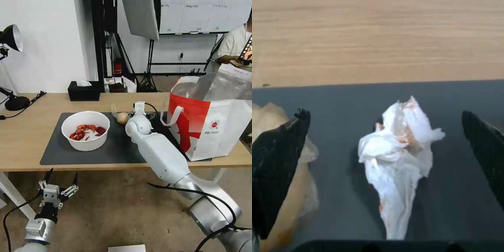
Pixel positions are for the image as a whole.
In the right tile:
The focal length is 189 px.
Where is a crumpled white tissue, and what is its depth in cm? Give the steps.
Location: (398, 152)
Opposite edges: (358, 151), (423, 177)
Span in the image = sqrt((423 - 358)^2 + (177 - 151)^2) = 70 px
Actual span ≈ 5.4 cm
Distance = focal length * actual span / span in the image = 189 * 5.4 / 70 = 14.6 cm
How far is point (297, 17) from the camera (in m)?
0.29
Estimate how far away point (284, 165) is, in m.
0.09
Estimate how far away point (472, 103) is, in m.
0.22
